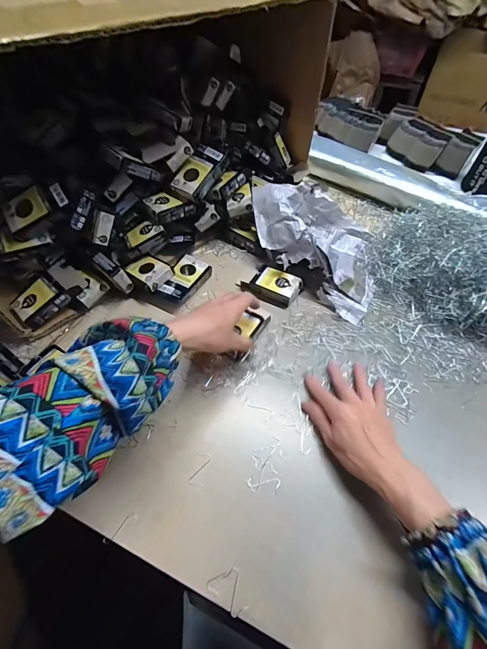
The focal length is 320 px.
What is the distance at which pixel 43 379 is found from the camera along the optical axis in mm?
249

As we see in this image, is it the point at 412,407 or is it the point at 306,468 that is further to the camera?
the point at 412,407

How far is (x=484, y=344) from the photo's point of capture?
1.512 feet

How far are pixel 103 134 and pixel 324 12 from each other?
38.3cm

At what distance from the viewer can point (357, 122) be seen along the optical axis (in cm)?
78.0

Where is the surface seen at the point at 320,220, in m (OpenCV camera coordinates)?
(0.139, -0.184, 0.573)

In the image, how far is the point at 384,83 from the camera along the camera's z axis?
6.291ft

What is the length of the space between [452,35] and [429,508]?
7.743 ft

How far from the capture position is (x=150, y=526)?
1.070ft

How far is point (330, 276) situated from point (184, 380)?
0.877ft

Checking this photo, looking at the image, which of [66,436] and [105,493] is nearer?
[66,436]

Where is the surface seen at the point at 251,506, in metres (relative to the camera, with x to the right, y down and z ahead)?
(0.010, 0.200, 0.337)

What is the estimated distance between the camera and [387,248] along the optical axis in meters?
0.527

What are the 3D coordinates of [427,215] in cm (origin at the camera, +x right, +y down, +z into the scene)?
(29.7, -17.4, 50.7)

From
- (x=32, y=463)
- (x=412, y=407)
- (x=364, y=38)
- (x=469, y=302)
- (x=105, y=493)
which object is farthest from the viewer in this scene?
(x=364, y=38)

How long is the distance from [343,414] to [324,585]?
0.166 m

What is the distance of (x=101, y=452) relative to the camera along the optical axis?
0.271 m

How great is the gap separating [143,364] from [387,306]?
1.341 feet

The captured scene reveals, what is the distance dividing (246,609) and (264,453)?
0.143 m

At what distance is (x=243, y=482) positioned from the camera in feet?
1.149

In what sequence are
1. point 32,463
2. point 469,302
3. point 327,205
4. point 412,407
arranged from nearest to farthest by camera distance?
point 32,463, point 412,407, point 469,302, point 327,205

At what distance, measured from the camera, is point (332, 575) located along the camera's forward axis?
29.7 centimetres
